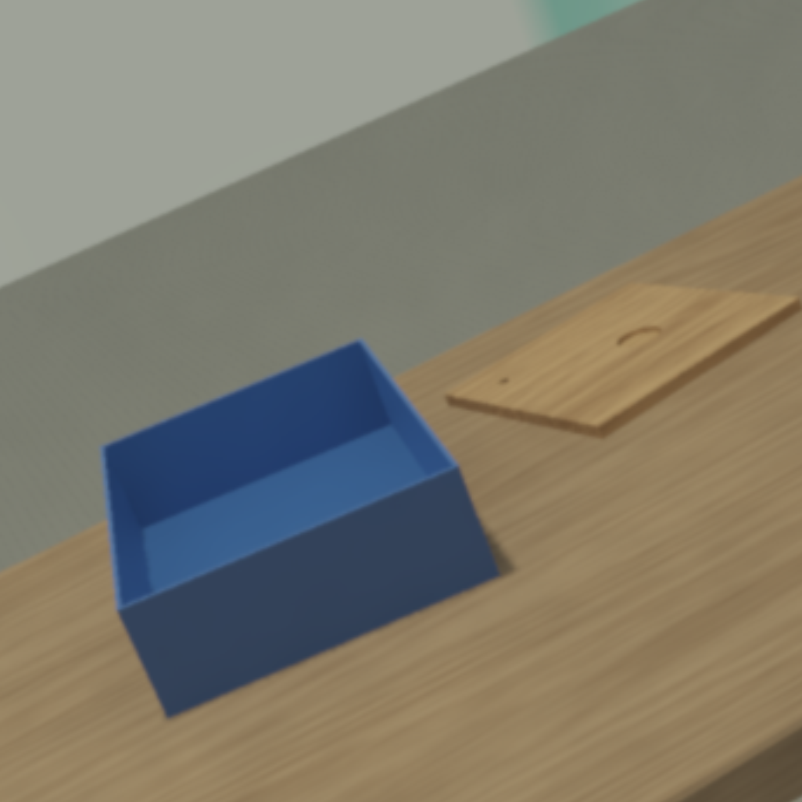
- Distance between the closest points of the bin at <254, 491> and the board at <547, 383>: 35 millimeters
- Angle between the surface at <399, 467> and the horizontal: 1°
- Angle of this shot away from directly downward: 70°
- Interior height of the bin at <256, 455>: 59 millimeters
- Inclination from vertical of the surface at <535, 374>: 90°
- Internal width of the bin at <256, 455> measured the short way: 168 millimeters
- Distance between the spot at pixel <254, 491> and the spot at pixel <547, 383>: 191 millimeters
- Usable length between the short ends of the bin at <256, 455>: 243 millimeters
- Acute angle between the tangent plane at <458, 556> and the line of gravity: 0°
